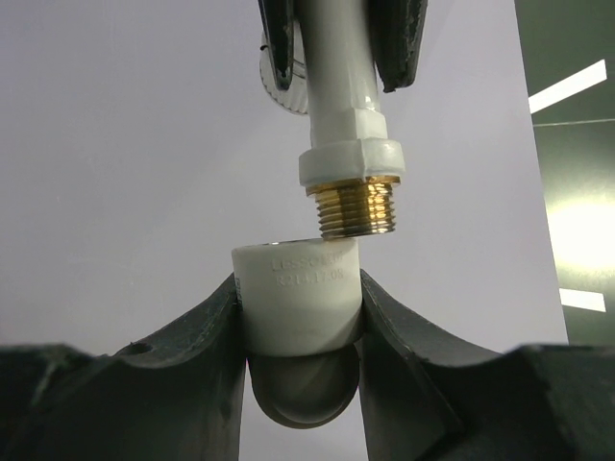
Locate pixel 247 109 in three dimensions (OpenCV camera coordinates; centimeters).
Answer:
(-9.7, -20.3, 62.0)

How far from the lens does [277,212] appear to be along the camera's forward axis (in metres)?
0.617

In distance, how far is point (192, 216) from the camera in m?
0.593

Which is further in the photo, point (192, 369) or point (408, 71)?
point (408, 71)

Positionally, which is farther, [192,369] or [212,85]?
[212,85]

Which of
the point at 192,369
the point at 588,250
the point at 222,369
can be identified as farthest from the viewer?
the point at 588,250

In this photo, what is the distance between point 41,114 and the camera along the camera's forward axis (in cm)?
56.8

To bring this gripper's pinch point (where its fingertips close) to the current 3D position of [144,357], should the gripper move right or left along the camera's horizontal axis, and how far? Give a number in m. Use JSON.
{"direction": "left", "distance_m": 0.026}

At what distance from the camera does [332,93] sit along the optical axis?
0.095 metres

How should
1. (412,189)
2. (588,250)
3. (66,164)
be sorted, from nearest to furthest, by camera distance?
(66,164) → (412,189) → (588,250)

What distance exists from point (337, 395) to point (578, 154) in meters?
1.687

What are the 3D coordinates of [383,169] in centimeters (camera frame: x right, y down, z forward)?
(1.9, -1.5, 9.3)

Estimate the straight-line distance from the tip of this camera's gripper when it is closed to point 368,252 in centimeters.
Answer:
50.0

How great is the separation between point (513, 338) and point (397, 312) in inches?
27.17

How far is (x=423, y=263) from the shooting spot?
65.2 centimetres

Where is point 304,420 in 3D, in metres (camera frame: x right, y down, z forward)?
(-0.001, 0.054, 0.107)

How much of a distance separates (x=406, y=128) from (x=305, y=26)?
61.1 centimetres

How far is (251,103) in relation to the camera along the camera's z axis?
62.2 cm

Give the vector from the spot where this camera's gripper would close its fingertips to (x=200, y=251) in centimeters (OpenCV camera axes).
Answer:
(-16.4, 1.3, 44.2)

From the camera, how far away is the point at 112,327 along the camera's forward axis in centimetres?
56.1

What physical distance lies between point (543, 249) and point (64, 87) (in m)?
0.860

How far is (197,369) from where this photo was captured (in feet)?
0.231

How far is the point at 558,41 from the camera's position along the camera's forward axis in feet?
4.863

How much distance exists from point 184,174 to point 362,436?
51.4cm

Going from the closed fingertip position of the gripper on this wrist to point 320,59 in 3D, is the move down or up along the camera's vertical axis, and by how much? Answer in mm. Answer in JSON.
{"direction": "up", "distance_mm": 62}

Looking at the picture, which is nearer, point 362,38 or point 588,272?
point 362,38

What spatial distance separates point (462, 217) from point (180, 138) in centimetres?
50.2
